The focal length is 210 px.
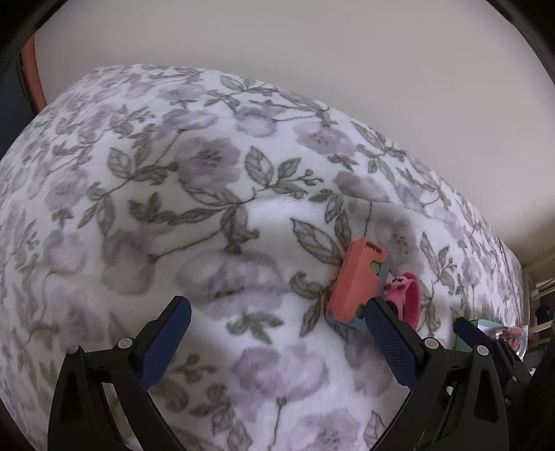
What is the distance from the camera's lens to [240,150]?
196 millimetres

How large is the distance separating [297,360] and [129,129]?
28.9 cm

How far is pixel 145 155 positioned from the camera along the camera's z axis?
0.567 ft

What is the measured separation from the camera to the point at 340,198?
181mm

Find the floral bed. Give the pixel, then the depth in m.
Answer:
(207, 173), 0.178 m

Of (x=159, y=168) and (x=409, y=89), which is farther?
(x=409, y=89)

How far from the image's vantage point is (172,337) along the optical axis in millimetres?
87

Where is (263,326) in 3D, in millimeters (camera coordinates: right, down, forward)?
(-9, 61, 138)

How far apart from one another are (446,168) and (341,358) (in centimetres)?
34.7

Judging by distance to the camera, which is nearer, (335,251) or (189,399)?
(189,399)

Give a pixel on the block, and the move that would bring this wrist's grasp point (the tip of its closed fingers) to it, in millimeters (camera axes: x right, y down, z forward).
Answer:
(357, 281), offset (59, -4, 14)

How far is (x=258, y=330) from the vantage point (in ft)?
0.45

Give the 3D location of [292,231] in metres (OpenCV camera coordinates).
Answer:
(0.013, -0.006, 0.171)

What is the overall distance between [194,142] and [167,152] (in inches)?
1.17

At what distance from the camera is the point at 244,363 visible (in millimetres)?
125

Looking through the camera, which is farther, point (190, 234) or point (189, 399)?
point (190, 234)

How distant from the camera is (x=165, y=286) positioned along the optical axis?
0.13 m

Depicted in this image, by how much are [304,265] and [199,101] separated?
236mm

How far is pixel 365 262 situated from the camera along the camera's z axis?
152 mm
